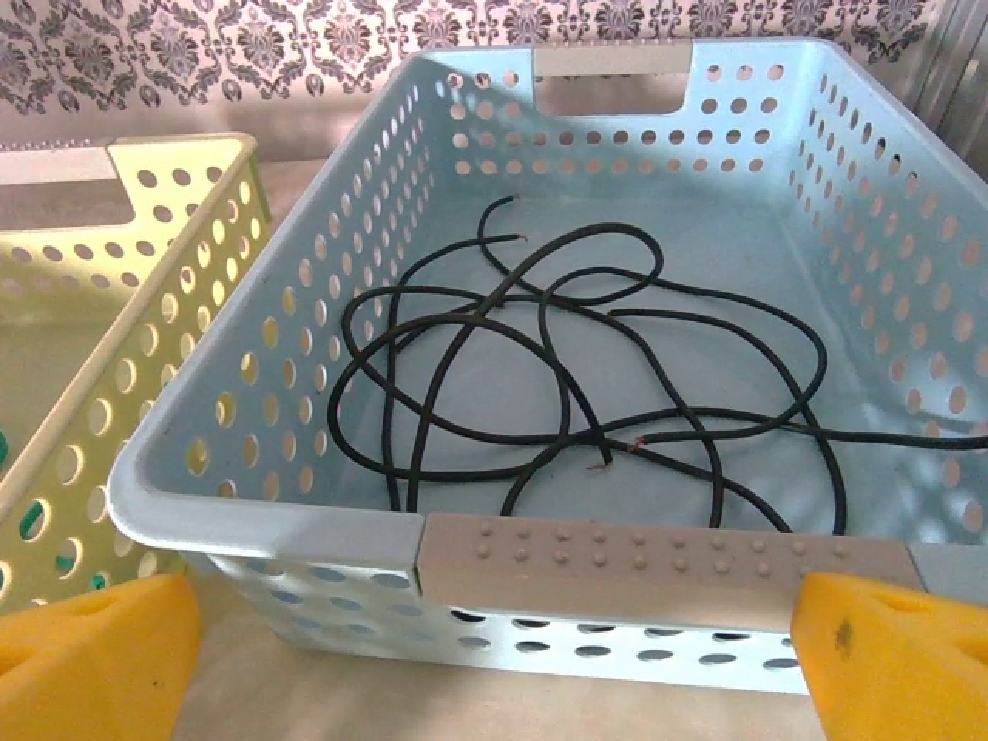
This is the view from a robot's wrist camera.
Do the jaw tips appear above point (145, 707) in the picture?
Yes

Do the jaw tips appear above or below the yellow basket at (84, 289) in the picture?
Below

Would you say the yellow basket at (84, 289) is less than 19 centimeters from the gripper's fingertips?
No

